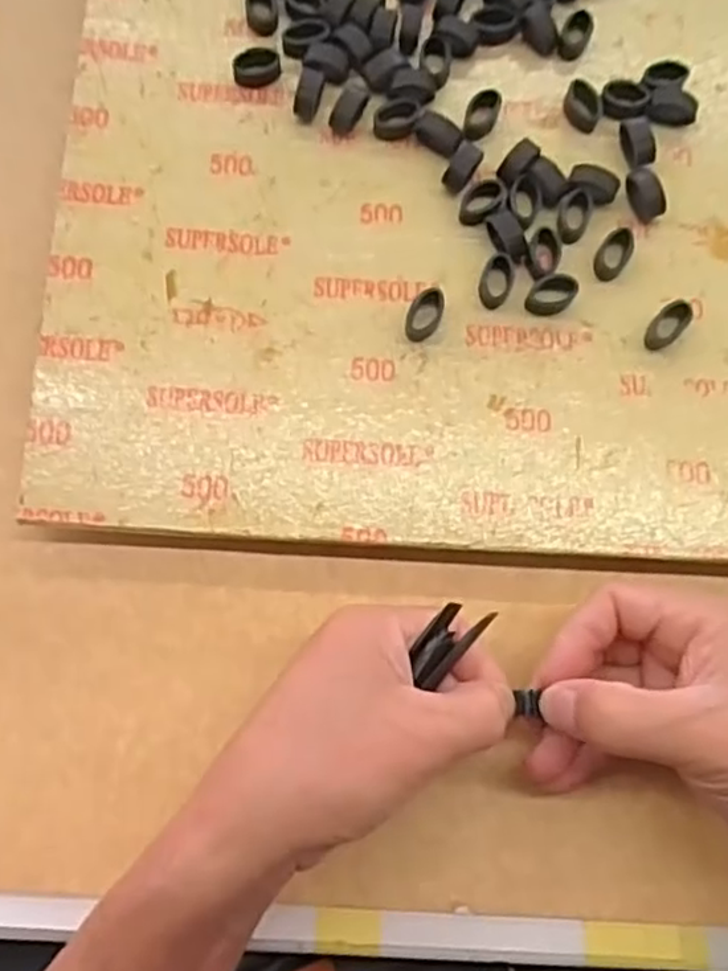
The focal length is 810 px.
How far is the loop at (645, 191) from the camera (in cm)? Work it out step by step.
Opposite edges: (635, 168), (655, 219)
True span ≈ 2.4 cm
Apparent span = sqrt((655 - 635)^2 + (219 - 168)^2) = 55 px
Depth = focal length * true span / apparent span = 810 * 2.4 / 55 = 35.3 cm
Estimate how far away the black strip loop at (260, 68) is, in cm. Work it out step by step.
Opposite edges: (232, 68), (281, 68)
True span ≈ 2.2 cm
Apparent span = 281 - 232 = 49 px
Depth = focal length * true span / apparent span = 810 * 2.2 / 49 = 36.4 cm
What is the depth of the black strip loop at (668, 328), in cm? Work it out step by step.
Opposite edges: (688, 302), (646, 349)
True span ≈ 2.7 cm
Apparent span = sqrt((688 - 646)^2 + (349 - 302)^2) = 63 px
Depth = focal length * true span / apparent span = 810 * 2.7 / 63 = 34.7 cm
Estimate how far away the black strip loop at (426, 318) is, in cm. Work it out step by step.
Opposite edges: (433, 286), (416, 342)
True span ≈ 2.5 cm
Apparent span = sqrt((433 - 416)^2 + (342 - 286)^2) = 59 px
Depth = focal length * true span / apparent span = 810 * 2.5 / 59 = 34.3 cm
